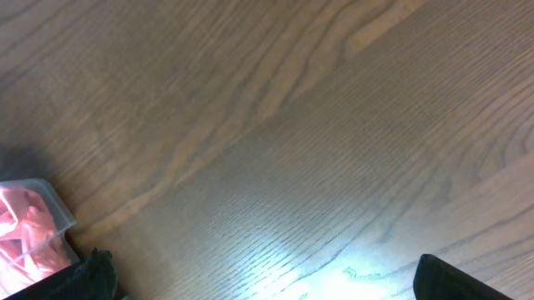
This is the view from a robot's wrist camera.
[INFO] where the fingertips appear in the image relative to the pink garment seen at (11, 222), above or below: below
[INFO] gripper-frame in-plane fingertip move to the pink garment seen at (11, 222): 237 mm to the left, 92 mm down
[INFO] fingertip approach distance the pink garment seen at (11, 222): 159 mm
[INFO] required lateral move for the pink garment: left
